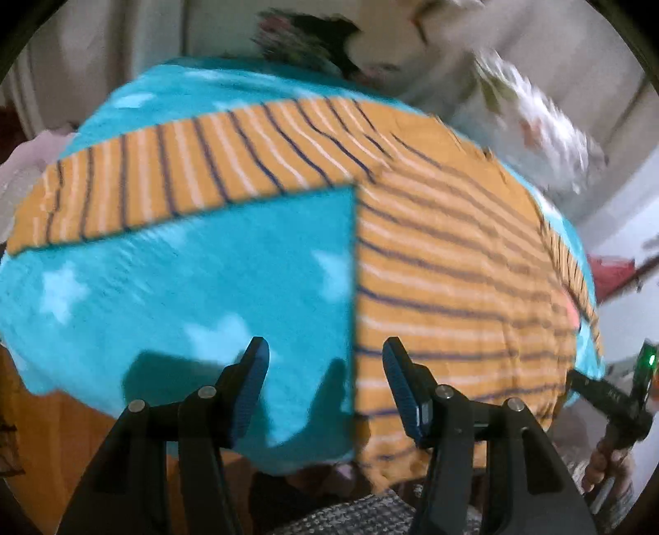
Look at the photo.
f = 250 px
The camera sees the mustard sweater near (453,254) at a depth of 0.23 metres.
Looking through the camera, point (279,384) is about 0.15 metres away.
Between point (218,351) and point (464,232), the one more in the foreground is point (218,351).
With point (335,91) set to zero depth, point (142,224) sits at -0.16 metres.
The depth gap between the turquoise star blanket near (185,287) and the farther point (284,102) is 0.09 metres.
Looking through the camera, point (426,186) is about 0.26 metres away.
